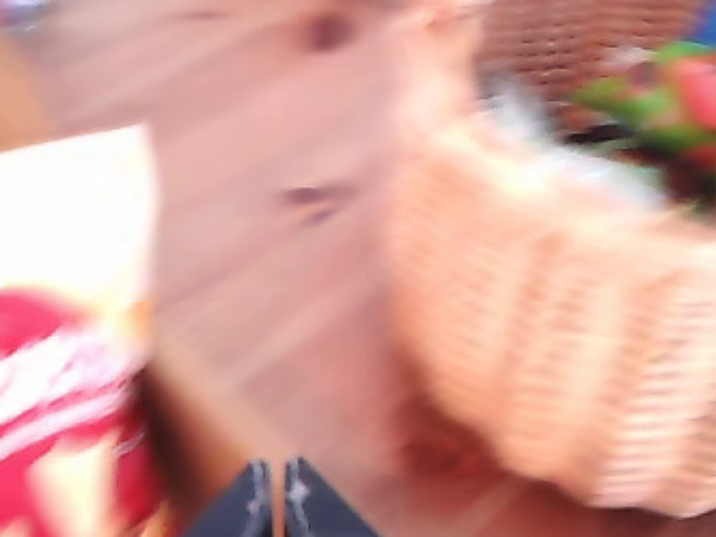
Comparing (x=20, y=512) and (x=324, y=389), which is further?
(x=324, y=389)

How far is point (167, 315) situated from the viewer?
0.401 m

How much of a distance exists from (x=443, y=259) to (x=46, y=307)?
126mm

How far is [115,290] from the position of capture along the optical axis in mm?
294

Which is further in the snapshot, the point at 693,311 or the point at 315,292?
the point at 315,292

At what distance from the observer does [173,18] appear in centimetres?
57.5

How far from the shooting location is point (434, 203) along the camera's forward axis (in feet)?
1.003

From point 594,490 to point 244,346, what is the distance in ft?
0.470

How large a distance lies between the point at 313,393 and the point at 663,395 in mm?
133

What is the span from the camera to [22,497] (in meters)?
0.278

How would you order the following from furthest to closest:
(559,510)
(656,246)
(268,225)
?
(268,225) > (559,510) > (656,246)

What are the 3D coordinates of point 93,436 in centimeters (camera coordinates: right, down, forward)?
(-7.7, 4.9, 27.9)

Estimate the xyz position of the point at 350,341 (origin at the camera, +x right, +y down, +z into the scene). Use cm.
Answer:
(-0.3, 3.0, 39.5)

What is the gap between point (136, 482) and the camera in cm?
28.8

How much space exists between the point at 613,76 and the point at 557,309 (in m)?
0.120

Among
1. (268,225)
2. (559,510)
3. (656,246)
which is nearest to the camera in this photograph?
(656,246)

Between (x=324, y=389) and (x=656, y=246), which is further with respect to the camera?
(x=324, y=389)

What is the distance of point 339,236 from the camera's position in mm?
441

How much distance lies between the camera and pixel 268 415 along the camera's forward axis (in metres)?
0.366

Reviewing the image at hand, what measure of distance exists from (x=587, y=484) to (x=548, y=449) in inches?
0.66

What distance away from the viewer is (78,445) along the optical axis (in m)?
0.278

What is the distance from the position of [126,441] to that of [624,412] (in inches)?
5.81

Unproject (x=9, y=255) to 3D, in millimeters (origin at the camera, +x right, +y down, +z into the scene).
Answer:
(-109, -4, 297)
